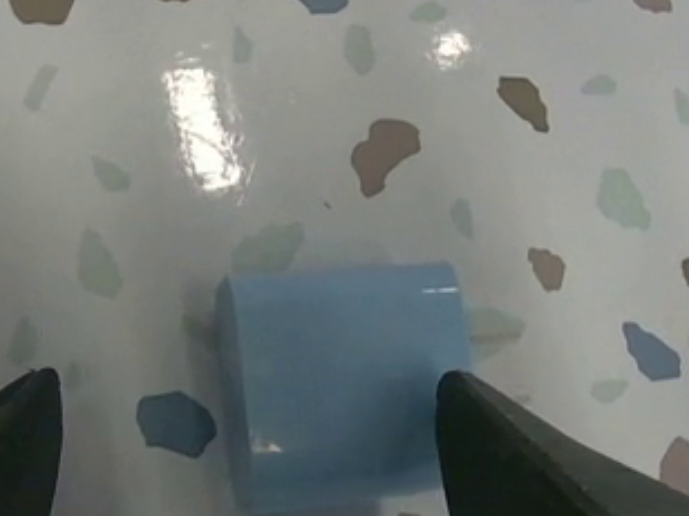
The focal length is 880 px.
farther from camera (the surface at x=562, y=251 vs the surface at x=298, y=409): the surface at x=562, y=251
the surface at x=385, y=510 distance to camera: 17 centimeters
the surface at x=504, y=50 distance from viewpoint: 20 centimeters
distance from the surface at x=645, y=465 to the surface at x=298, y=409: 9 centimeters
